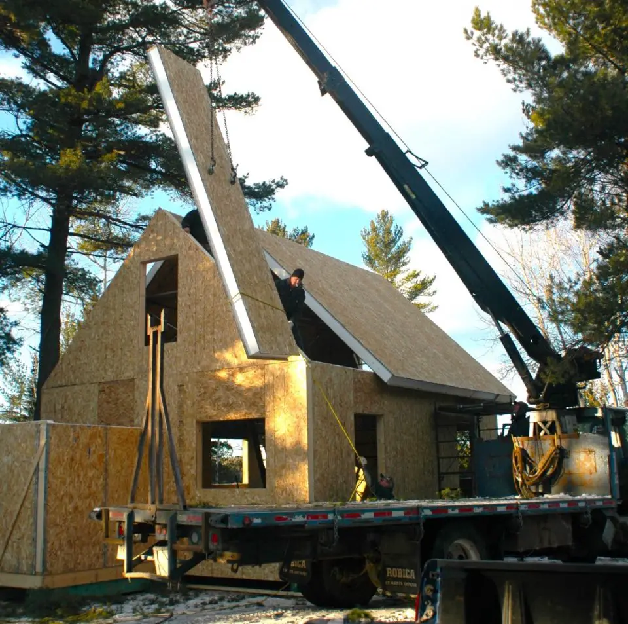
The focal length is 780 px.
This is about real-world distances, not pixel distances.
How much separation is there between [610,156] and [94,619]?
10.5m

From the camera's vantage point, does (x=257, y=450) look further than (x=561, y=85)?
Yes

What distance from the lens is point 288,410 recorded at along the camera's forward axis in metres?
12.4

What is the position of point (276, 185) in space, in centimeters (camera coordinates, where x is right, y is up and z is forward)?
(-94, 316, 1964)

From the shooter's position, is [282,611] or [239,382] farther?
[239,382]

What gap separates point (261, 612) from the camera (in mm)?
10125

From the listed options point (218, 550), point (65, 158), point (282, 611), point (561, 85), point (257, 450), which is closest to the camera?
point (218, 550)

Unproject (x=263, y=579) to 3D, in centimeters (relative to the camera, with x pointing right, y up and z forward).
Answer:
(-79, -420, 1231)

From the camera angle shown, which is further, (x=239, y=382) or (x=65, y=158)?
(x=65, y=158)

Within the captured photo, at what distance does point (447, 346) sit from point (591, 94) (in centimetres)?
850

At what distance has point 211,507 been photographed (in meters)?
8.03

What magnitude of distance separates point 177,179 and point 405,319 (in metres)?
6.50

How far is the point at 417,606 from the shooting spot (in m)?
5.63

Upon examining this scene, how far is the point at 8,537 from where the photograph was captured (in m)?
11.4

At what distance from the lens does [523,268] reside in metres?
32.9

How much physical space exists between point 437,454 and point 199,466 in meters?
4.93

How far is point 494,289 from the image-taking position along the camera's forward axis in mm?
13570

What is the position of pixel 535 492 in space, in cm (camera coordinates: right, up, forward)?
(346, -282, 1227)

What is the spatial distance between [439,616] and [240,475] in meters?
26.9

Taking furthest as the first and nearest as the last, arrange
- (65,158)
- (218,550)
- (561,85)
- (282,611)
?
1. (65,158)
2. (561,85)
3. (282,611)
4. (218,550)

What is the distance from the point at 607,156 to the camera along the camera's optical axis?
12.9 m

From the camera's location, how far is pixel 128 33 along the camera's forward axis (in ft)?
60.3

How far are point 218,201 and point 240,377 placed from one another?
3.62 meters
